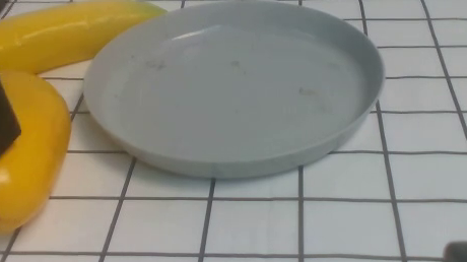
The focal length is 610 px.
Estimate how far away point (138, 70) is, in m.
0.443
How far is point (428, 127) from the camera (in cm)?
37.8
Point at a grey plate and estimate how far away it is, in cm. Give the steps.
Pixel: (238, 86)
Endpoints: (84, 95), (382, 84)
Span in pixels = sqrt((382 - 84)^2 + (95 - 84)^2) = 298 px
Real span: about 18.9 cm
Depth = focal length * real span / span in pixels = 610 * 18.9 / 298 = 38.7 cm
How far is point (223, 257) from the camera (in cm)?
30.4
